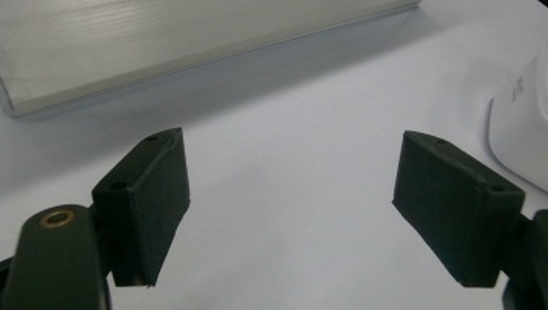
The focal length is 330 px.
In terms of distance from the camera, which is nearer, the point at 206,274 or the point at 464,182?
the point at 464,182

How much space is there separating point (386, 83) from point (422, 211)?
0.716ft

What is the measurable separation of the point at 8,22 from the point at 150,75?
3.84 inches

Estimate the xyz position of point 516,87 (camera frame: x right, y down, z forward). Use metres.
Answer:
(0.200, -0.055, 0.274)

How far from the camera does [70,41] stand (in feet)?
0.729

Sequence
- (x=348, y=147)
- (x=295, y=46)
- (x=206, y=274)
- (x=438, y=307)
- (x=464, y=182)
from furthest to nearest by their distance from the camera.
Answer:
(x=295, y=46), (x=348, y=147), (x=438, y=307), (x=206, y=274), (x=464, y=182)

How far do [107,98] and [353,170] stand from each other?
17.1 centimetres

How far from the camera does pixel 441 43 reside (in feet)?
1.152

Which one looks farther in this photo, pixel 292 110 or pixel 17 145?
pixel 292 110

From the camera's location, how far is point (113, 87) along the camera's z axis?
0.215 metres

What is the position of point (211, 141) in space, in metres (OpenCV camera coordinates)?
(-0.041, -0.009, 0.215)

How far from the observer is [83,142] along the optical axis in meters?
0.191

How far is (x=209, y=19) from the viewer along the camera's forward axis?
0.886 ft

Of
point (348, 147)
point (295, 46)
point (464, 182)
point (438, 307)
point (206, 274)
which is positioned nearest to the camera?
point (464, 182)

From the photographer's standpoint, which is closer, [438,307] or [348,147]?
[438,307]

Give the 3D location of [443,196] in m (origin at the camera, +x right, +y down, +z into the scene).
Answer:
(0.045, 0.011, 0.088)

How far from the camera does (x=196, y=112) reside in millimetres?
225

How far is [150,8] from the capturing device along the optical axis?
26.0cm

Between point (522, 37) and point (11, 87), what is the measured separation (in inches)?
20.26

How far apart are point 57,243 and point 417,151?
9.4cm

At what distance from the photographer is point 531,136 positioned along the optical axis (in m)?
0.239

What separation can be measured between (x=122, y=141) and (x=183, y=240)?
72 millimetres

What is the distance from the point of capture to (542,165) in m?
0.247
